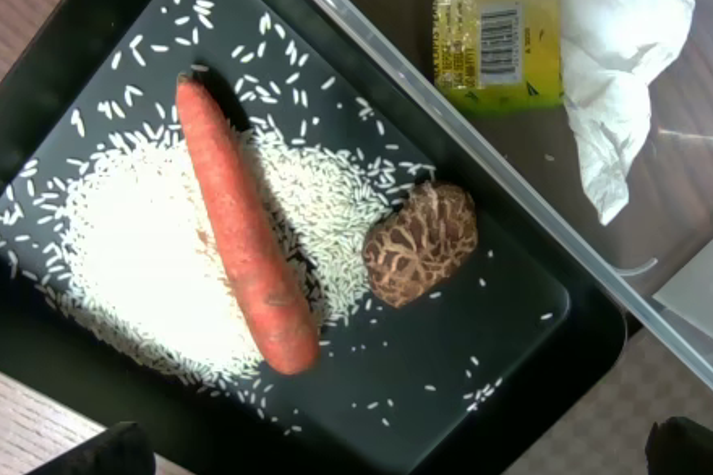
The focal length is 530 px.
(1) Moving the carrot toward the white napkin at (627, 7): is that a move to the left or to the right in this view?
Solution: Right
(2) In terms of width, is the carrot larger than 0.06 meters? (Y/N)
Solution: N
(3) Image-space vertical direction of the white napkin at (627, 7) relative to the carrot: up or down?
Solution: Up
